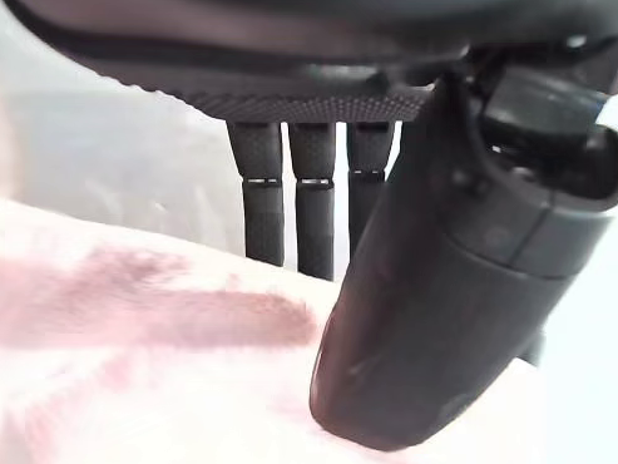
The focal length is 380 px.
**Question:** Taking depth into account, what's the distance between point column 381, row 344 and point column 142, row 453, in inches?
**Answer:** 4.1

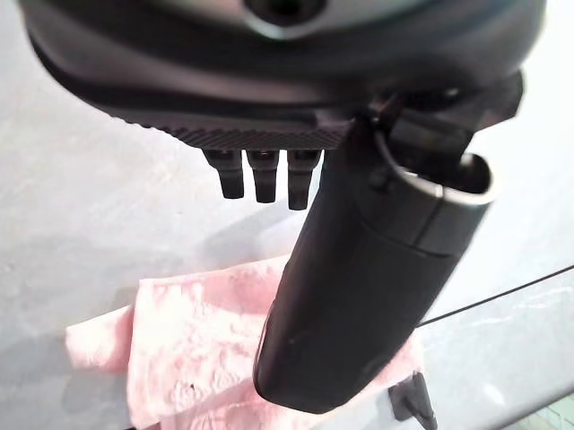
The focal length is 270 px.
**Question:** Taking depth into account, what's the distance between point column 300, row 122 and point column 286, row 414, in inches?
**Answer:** 14.0

